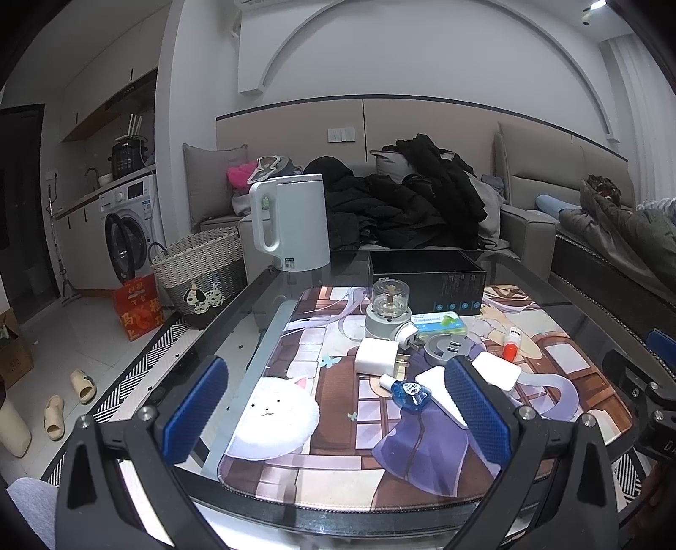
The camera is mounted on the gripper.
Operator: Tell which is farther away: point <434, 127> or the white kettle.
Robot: point <434, 127>
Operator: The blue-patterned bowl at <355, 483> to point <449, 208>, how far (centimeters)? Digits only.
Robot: Not in view
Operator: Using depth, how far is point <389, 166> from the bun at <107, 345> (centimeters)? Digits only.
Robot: Not in this picture
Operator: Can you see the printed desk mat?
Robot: Yes
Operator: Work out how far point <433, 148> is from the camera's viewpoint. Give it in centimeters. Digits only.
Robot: 109.8
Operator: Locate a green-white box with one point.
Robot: <441, 321>
